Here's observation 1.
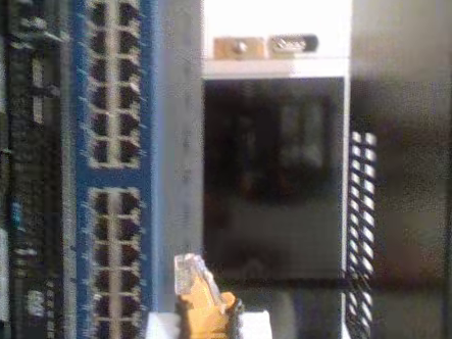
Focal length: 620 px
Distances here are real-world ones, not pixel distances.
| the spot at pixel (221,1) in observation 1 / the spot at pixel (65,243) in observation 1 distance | 2.67 meters |
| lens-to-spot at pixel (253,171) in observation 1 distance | 2.87 meters |
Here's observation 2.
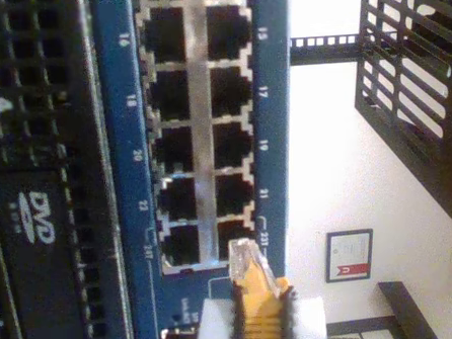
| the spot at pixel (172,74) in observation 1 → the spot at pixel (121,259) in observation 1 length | 0.12 meters |
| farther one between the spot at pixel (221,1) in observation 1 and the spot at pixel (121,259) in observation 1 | the spot at pixel (221,1) in observation 1 |
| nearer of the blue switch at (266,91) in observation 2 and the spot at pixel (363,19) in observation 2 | the blue switch at (266,91) in observation 2 |
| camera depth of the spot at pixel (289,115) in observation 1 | 2.86 meters |
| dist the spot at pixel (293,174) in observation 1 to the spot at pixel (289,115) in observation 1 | 0.28 meters |
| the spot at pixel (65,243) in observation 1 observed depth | 0.32 meters |
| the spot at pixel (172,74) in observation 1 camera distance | 0.38 meters |
